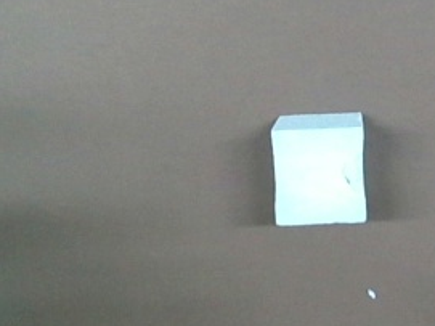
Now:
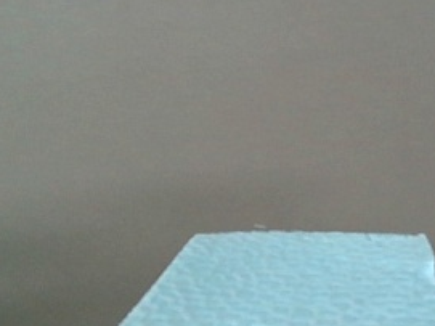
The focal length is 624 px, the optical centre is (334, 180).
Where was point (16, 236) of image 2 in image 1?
[98, 109]
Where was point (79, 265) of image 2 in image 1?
[186, 154]
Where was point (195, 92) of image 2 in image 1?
out of view
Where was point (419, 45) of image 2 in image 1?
out of view
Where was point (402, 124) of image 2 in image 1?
out of view
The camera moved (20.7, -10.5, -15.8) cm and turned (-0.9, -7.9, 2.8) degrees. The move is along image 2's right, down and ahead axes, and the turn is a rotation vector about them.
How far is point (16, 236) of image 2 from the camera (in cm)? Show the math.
Match in image 1: (98, 109)
Lens distortion: small
Corrected for the turn = (98, 109) rotated by (0.9, 7.9, -2.8) degrees = (188, 111)
Parallax in x = 188 - 16 = 172 px
Pixels from centre = 188 - 334 = -146 px
Depth = (focal length × move right - pixels from centre × move ahead) / parallax = (624 × 20.7 - (-146) × (-15.8)) / 172 = (12916.8 - 2306.8) / 172 = 10610 / 172 = 61.7 cm
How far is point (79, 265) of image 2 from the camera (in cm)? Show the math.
Match in image 1: (186, 154)
Lens distortion: small
Corrected for the turn = (186, 154) rotated by (0.9, 7.9, -2.8) degrees = (273, 150)
Parallax in x = 273 - 79 = 194 px
Pixels from centre = 273 - 334 = -61 px
Depth = (focal length × move right - pixels from centre × move ahead) / parallax = (624 × 20.7 - (-61) × (-15.8)) / 194 = (12916.8 - 963.8) / 194 = 11953 / 194 = 61.6 cm
